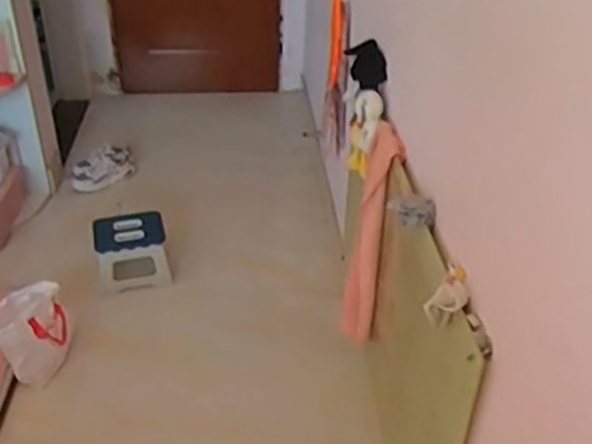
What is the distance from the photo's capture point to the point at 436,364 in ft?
5.238

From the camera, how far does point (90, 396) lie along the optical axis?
196.6 cm

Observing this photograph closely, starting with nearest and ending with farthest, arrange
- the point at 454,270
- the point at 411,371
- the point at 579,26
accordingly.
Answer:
the point at 454,270 < the point at 579,26 < the point at 411,371

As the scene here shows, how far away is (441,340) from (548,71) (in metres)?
0.665

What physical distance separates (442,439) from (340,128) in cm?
122.6

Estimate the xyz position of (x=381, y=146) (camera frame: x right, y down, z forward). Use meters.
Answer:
(0.195, -0.174, 1.532)

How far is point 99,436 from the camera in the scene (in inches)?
71.71

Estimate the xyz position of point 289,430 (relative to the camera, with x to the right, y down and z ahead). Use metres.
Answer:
(-0.016, 0.545, 1.767)

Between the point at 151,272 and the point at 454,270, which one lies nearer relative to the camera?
the point at 454,270

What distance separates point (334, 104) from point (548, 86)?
1039 mm

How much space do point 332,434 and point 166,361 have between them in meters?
0.563

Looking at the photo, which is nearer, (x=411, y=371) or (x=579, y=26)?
(x=579, y=26)

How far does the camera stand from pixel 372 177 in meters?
1.558

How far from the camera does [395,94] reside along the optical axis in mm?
1643

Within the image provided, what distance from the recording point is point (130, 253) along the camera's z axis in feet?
7.911

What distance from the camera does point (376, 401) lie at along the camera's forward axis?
1.786 metres

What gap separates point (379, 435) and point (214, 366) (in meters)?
0.495

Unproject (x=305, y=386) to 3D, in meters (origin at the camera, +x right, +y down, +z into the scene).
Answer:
(0.025, 0.443, 1.821)

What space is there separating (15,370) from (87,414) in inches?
11.01

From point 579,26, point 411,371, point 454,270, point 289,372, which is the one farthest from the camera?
point 289,372

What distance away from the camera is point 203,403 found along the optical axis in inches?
71.78

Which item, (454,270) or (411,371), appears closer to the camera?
(454,270)

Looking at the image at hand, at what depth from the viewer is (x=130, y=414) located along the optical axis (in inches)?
74.11
